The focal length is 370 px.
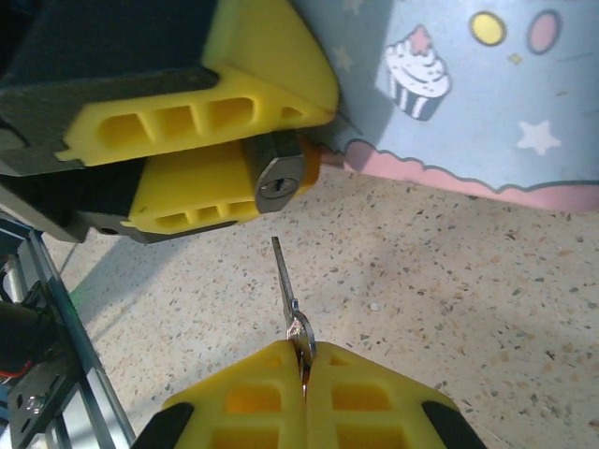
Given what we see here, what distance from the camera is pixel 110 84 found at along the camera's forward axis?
6.7cm

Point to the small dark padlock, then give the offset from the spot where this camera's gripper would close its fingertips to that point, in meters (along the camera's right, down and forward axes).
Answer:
(279,177), offset (-0.007, -0.049, 0.007)

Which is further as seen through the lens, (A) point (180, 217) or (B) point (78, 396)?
(B) point (78, 396)

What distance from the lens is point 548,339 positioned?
0.377ft

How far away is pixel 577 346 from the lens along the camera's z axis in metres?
0.11

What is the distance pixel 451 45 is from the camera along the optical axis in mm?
65

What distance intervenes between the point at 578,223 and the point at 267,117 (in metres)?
0.11

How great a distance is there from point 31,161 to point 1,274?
23.25 inches

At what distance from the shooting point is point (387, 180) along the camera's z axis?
7.34 inches

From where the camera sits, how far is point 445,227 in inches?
6.09

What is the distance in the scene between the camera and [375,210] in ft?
0.59

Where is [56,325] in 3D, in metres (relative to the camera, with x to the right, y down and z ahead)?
(-0.220, 0.087, 0.327)

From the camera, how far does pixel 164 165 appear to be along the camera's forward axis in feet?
0.38

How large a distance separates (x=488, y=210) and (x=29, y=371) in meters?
0.37

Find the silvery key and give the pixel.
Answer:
[286,281]

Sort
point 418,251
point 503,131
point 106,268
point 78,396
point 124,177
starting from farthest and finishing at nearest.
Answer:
point 106,268 → point 78,396 → point 418,251 → point 124,177 → point 503,131

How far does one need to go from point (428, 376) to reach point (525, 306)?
0.04 metres

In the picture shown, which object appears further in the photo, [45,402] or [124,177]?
[45,402]

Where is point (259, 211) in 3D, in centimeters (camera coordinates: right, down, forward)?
(-1.3, -0.5, 11.6)
